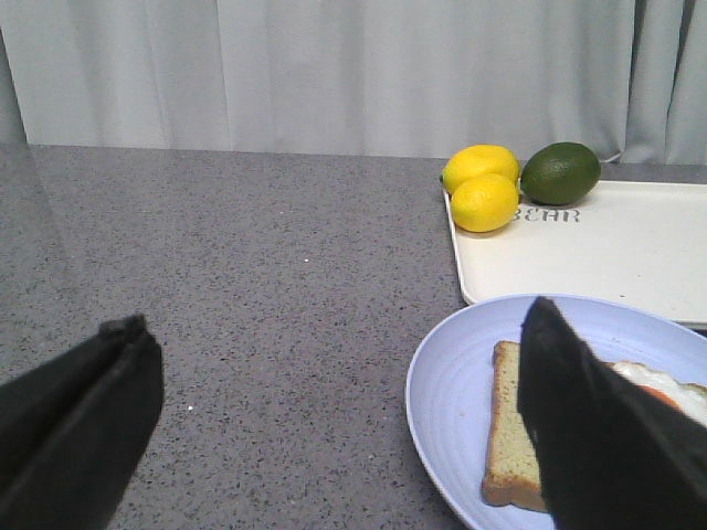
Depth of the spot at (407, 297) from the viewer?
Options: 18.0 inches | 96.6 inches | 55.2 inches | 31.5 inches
18.0 inches
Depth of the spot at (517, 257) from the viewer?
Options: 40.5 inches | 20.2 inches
20.2 inches
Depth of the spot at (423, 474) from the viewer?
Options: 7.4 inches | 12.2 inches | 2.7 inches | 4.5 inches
12.2 inches
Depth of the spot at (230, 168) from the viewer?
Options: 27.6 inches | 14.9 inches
27.6 inches
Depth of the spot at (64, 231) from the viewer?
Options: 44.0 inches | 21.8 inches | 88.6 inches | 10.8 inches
21.8 inches
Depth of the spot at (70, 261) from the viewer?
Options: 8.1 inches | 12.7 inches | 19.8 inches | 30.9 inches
19.8 inches
